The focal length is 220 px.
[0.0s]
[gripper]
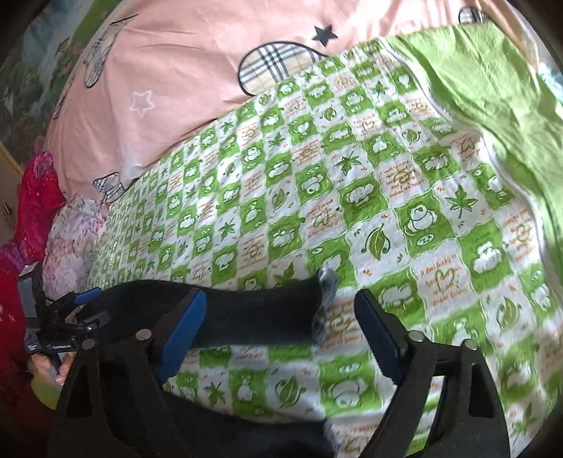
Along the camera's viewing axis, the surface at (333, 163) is 20.9 cm out.
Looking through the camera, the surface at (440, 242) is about 12.1 cm away.
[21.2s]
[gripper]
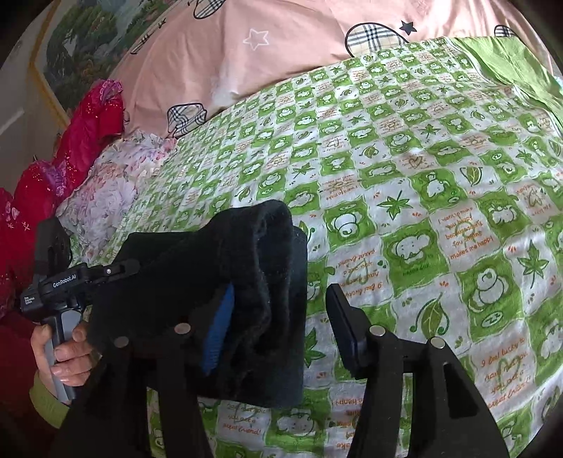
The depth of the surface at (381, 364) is 5.5 cm.
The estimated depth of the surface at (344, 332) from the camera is 7.9 cm.
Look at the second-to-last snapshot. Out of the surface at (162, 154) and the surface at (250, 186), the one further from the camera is the surface at (162, 154).
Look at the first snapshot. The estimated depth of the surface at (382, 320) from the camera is 8.2 cm.
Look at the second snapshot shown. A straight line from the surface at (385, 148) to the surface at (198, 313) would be 22.7 cm long.
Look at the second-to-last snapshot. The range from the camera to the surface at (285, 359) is 14.2 cm.
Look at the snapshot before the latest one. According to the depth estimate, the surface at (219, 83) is 30.0 cm from the camera.
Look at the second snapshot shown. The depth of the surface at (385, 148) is 20.1 cm.
